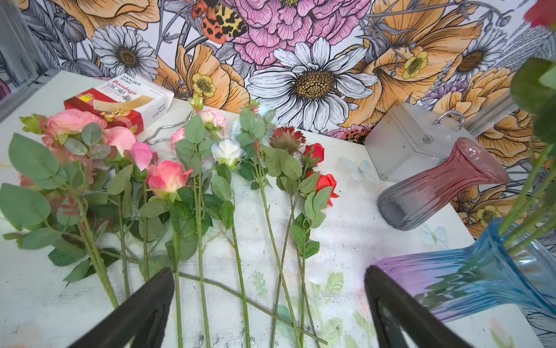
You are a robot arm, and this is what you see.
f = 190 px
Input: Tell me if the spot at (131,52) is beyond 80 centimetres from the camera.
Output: No
